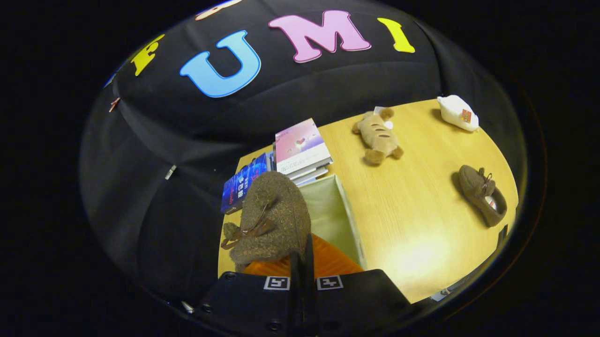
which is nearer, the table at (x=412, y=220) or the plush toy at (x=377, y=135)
table
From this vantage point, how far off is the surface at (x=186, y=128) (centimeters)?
60.9
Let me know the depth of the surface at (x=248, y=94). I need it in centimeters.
53.8
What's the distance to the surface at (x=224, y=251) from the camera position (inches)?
17.1
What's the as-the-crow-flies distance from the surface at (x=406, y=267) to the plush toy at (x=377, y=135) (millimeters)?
414
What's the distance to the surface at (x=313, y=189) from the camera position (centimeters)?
29.5
